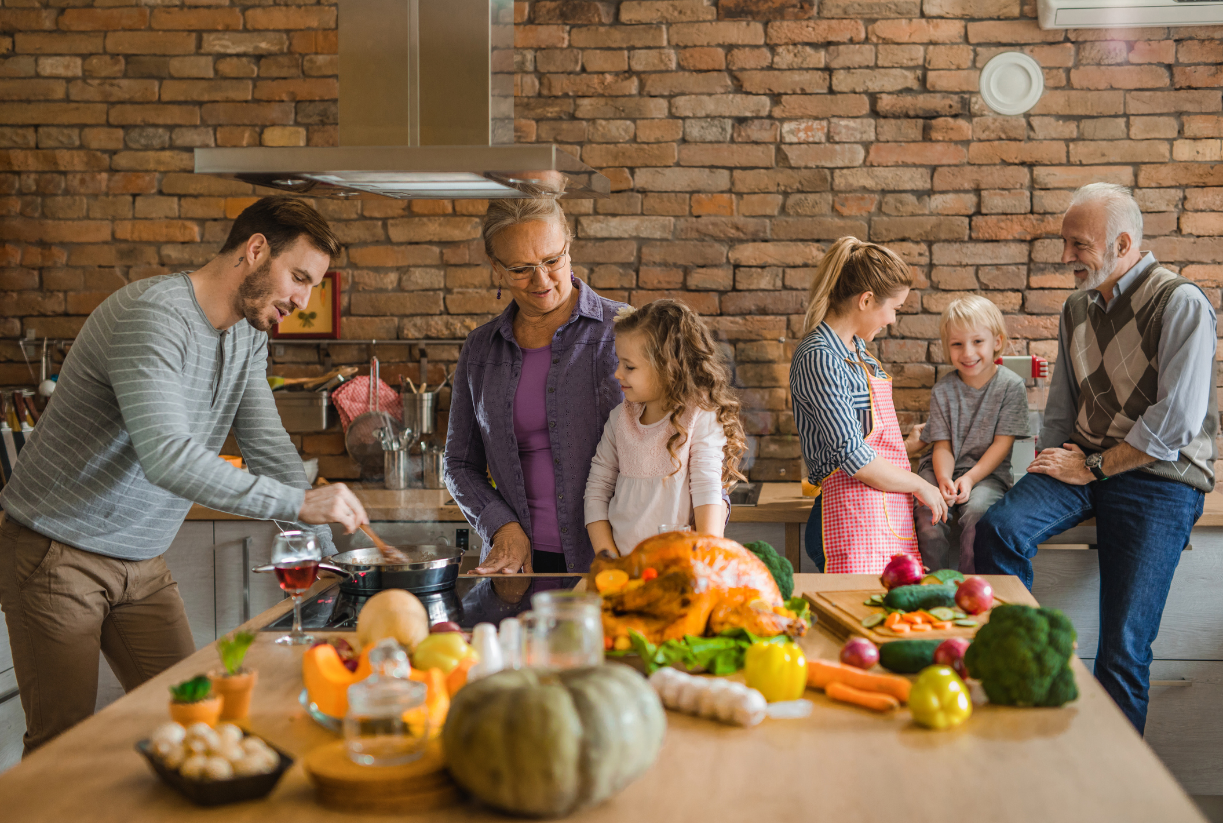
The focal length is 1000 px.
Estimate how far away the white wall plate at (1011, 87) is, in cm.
336.3
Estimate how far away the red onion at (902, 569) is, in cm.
172.0
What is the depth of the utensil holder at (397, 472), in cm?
344.9
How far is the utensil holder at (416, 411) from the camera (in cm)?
348.4
